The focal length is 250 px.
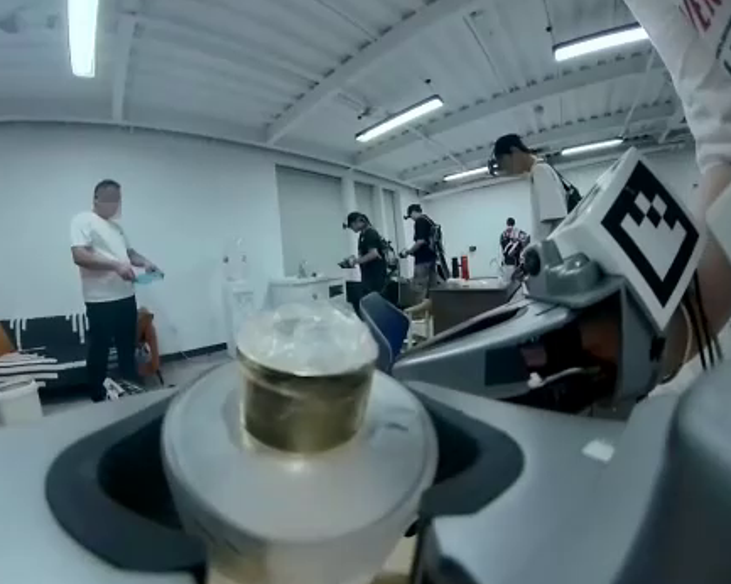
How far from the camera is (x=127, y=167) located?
1784 millimetres

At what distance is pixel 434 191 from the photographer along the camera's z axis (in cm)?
615.3

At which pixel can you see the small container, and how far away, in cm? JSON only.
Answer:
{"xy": [304, 412], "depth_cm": 6.3}

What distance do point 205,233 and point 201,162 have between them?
0.944 meters

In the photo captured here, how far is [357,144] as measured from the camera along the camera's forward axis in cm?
398.2

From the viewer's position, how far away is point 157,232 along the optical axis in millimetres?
2149

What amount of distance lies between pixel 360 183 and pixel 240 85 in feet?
10.994

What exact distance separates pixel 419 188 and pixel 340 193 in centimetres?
255.1

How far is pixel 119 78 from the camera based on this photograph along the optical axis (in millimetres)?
1031

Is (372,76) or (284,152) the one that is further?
(284,152)

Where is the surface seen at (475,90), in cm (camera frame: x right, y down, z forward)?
(157.0, -251.1, 273.4)

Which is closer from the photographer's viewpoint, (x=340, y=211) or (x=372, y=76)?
(x=372, y=76)

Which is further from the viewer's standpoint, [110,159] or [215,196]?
[215,196]

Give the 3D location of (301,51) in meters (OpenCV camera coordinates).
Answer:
(-0.453, -2.193, 1.690)

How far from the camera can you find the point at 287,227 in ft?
11.968

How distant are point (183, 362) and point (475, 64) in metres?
4.673

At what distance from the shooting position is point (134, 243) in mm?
1951

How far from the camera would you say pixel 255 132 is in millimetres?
2834
